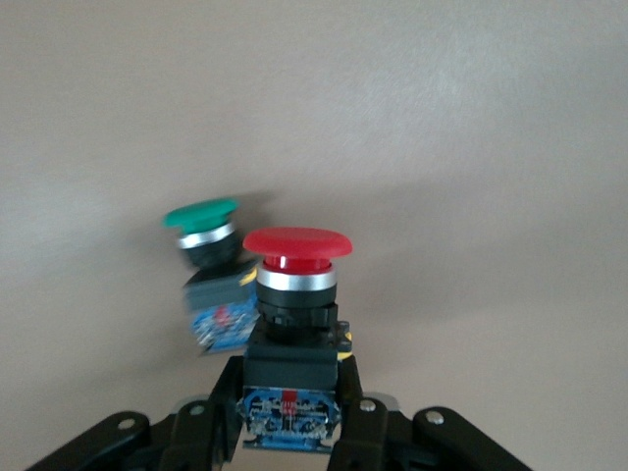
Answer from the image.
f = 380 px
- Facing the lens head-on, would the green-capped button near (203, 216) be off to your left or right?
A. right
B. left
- A
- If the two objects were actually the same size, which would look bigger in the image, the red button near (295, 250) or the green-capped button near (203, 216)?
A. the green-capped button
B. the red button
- B
